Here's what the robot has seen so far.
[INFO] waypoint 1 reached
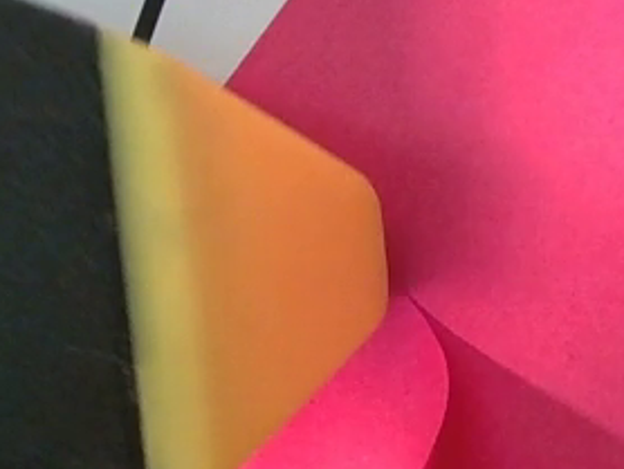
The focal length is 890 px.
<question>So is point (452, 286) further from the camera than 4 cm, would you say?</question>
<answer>Yes.</answer>
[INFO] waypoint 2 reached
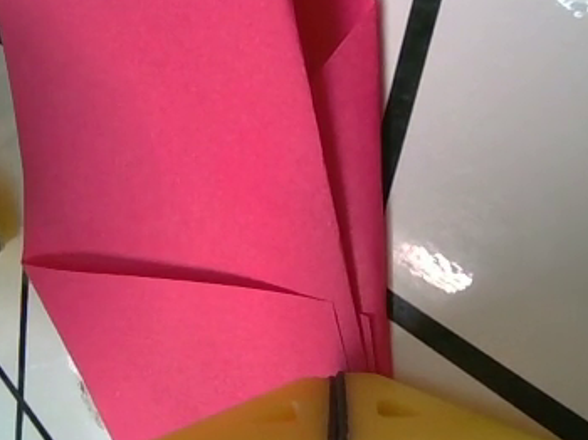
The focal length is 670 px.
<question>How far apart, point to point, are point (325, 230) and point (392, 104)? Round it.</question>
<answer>Best guess: 2 cm.</answer>
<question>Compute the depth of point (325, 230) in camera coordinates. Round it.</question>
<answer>9 cm, roughly.</answer>
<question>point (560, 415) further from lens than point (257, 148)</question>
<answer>No.</answer>
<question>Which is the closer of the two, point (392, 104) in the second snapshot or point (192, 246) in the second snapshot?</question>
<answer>Point (392, 104) in the second snapshot is closest.</answer>
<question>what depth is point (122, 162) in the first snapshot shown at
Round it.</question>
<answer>Around 6 cm.</answer>
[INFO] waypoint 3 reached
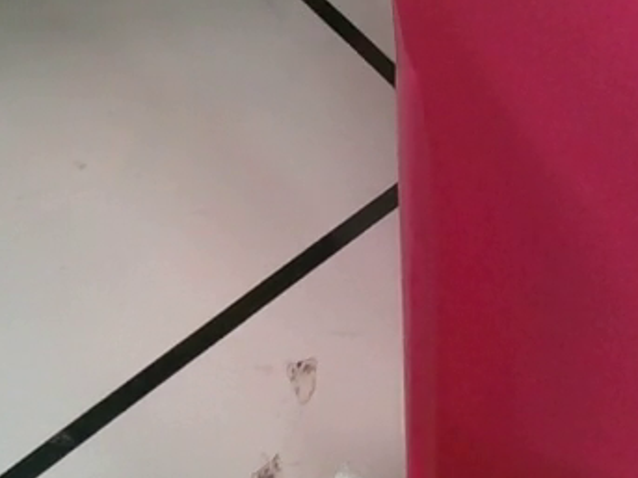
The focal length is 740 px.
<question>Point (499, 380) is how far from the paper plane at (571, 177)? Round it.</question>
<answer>My estimate is 4 cm.</answer>
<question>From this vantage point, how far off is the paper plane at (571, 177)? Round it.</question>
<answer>13 cm.</answer>
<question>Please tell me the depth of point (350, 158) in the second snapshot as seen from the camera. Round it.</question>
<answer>Depth: 9 cm.</answer>
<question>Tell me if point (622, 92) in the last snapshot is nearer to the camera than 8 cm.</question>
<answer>No.</answer>
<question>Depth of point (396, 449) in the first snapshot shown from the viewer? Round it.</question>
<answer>Roughly 10 cm from the viewpoint.</answer>
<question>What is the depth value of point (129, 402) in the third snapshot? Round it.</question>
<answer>Looks like 12 cm.</answer>
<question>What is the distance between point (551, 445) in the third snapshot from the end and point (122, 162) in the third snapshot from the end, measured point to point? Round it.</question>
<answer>Close to 5 cm.</answer>
